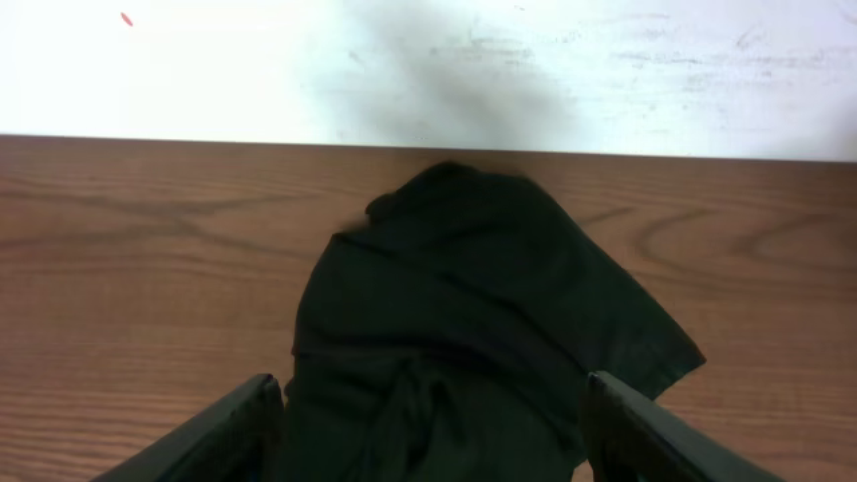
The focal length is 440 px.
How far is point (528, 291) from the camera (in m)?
0.406
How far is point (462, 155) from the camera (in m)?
0.487
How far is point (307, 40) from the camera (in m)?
0.357
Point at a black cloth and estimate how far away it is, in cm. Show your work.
Pixel: (469, 303)
Edges: (297, 322), (674, 322)
Size in pixels = 674 - 297 = 377 px
Actual size ≈ 35.4 cm
Depth = focal length × actual size / size in pixels = 440 × 35.4 / 377 = 41.3 cm
